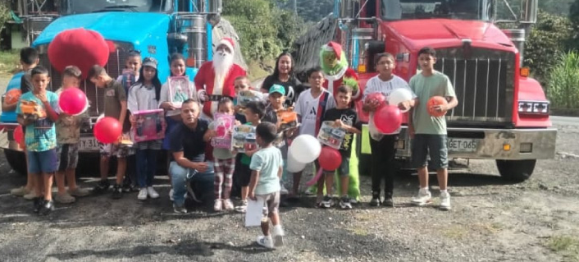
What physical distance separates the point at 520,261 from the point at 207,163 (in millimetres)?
2846

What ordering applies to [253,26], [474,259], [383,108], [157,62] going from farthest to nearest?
[253,26], [157,62], [383,108], [474,259]

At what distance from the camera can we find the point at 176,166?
5.89 meters

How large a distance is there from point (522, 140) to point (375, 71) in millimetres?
2073

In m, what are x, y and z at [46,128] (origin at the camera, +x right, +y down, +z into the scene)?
(-2.28, -0.02, 5.71)

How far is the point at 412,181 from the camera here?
7735 millimetres

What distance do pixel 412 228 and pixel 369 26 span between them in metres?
3.80

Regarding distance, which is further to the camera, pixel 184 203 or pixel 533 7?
pixel 533 7

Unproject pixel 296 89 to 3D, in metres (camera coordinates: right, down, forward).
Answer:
(0.07, -0.43, 6.44)

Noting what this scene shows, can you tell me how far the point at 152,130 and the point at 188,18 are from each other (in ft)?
8.09

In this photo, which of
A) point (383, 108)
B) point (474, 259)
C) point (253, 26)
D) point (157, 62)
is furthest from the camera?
point (253, 26)

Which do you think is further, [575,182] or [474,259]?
[575,182]

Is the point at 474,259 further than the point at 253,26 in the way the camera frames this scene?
No

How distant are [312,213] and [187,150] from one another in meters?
1.34

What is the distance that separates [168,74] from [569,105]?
17.3m

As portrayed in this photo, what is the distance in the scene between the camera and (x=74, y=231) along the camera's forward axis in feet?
17.3

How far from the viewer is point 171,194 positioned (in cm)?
593

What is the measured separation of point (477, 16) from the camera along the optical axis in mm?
8718

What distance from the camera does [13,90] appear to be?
648 cm

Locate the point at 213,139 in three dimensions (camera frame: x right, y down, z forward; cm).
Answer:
(-71, 8, 577)

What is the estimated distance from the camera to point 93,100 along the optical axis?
22.7 ft

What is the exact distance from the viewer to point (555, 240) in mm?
5397

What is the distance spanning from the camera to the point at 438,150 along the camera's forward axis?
20.8ft
